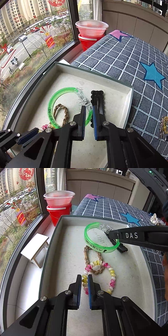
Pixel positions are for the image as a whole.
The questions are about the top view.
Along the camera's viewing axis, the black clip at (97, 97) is 0.165 m out.
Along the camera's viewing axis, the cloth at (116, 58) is 0.244 m out.
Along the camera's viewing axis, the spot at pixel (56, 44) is 0.854 m out.
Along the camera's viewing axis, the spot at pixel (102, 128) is 0.068 m out.
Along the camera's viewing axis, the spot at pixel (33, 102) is 0.167 m out.
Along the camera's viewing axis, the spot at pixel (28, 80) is 0.732 m out.
